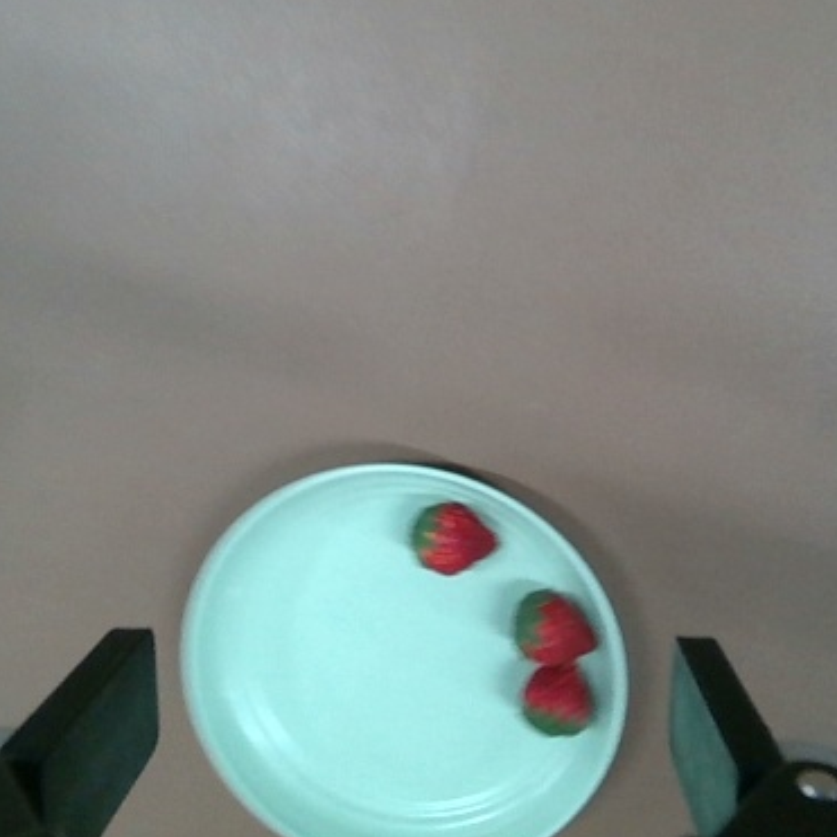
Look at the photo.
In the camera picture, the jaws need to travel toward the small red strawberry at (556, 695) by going down.
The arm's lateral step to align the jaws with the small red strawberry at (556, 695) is 4.7cm to the right.
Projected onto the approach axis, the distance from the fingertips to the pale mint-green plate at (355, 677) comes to 24.1cm.
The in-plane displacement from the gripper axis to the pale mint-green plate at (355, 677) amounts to 4.4cm to the left and 11.3cm down.
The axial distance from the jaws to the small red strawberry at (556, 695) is 20.4cm.
